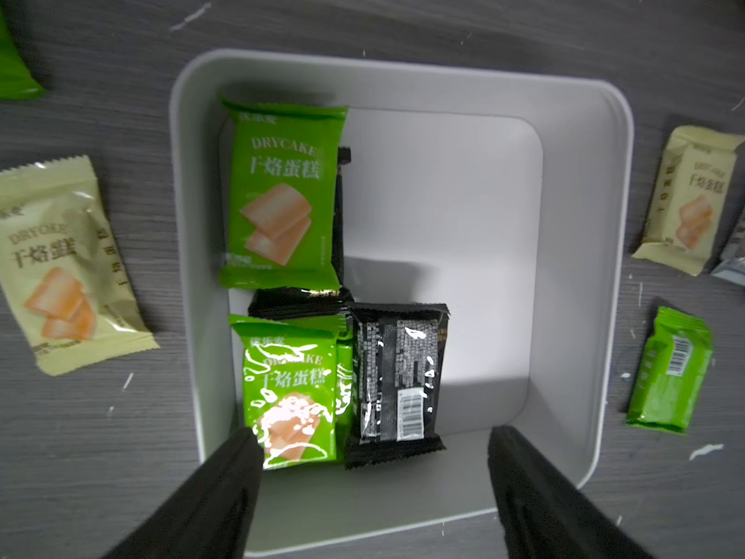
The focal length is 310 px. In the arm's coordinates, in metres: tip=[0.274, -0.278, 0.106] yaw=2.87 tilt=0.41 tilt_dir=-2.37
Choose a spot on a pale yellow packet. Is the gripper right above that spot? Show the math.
Pale yellow packet: at (36, 208)
Where the gripper would land: (340, 374)
Offset right in the picture ~ -0.128 m
Offset up in the picture ~ 0.071 m
Picture right, in the arm's axes = (cos(yaw), sin(yaw)) = (cos(2.87), sin(2.87)) = (-0.963, 0.268)
Picture up, in the arm's axes = (-sin(yaw), cos(yaw)) = (-0.268, -0.963)
Move = offset right * picture right + offset up * picture up = -0.128 * (-0.963, 0.268) + 0.071 * (-0.268, -0.963) = (0.104, -0.103) m
Goal = tip + move = (0.274, -0.278) + (0.104, -0.103) = (0.378, -0.381) m
Distance to move = sqrt(0.104**2 + (-0.103)**2) = 0.146 m
Lined up (within 0.02 m)? 0.146 >= 0.02, so no
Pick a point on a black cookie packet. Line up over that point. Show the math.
Black cookie packet: at (399, 332)
Where the gripper would land: (340, 374)
Offset right in the picture ~ 0.030 m
Offset up in the picture ~ 0.017 m
Picture right, in the arm's axes = (cos(yaw), sin(yaw)) = (cos(2.87), sin(2.87)) = (-0.963, 0.268)
Picture up, in the arm's axes = (-sin(yaw), cos(yaw)) = (-0.268, -0.963)
Move = offset right * picture right + offset up * picture up = 0.030 * (-0.963, 0.268) + 0.017 * (-0.268, -0.963) = (-0.033, -0.008) m
Goal = tip + move = (0.274, -0.278) + (-0.033, -0.008) = (0.241, -0.286) m
Distance to move = sqrt((-0.033)**2 + (-0.008)**2) = 0.034 m
Lined up already (within 0.02 m)? 0.034 >= 0.02, so no
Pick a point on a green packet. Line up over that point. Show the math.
Green packet: at (679, 348)
Where the gripper would land: (340, 374)
Offset right in the picture ~ 0.233 m
Offset up in the picture ~ -0.013 m (measured parallel to the ground, though from here the point appears above the landing spot)
Picture right, in the arm's axes = (cos(yaw), sin(yaw)) = (cos(2.87), sin(2.87)) = (-0.963, 0.268)
Picture up, in the arm's axes = (-sin(yaw), cos(yaw)) = (-0.268, -0.963)
Move = offset right * picture right + offset up * picture up = 0.233 * (-0.963, 0.268) + (-0.013) * (-0.268, -0.963) = (-0.221, 0.075) m
Goal = tip + move = (0.274, -0.278) + (-0.221, 0.075) = (0.053, -0.203) m
Distance to move = sqrt((-0.221)**2 + 0.075**2) = 0.233 m
Lined up already (within 0.02 m)? 0.233 >= 0.02, so no
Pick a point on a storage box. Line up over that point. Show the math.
Storage box: at (486, 175)
Where the gripper would land: (340, 374)
Offset right in the picture ~ 0.092 m
Offset up in the picture ~ 0.092 m
Picture right, in the arm's axes = (cos(yaw), sin(yaw)) = (cos(2.87), sin(2.87)) = (-0.963, 0.268)
Picture up, in the arm's axes = (-sin(yaw), cos(yaw)) = (-0.268, -0.963)
Move = offset right * picture right + offset up * picture up = 0.092 * (-0.963, 0.268) + 0.092 * (-0.268, -0.963) = (-0.113, -0.064) m
Goal = tip + move = (0.274, -0.278) + (-0.113, -0.064) = (0.161, -0.342) m
Distance to move = sqrt((-0.113)**2 + (-0.064)**2) = 0.130 m
Lined up already (within 0.02 m)? 0.130 >= 0.02, so no
